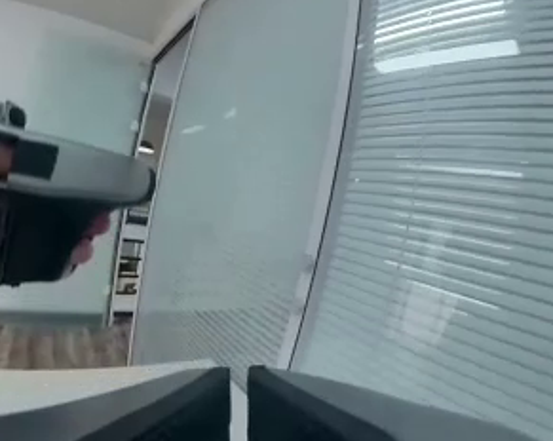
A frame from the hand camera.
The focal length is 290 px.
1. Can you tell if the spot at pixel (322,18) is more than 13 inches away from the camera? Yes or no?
yes
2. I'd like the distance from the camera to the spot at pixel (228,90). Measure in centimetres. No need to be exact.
98 centimetres
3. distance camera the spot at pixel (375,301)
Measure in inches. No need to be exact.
19 inches
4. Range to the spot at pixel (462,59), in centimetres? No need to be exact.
42 centimetres
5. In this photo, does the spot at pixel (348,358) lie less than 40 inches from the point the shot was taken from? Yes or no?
yes
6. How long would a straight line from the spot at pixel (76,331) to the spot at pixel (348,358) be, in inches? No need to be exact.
86 inches
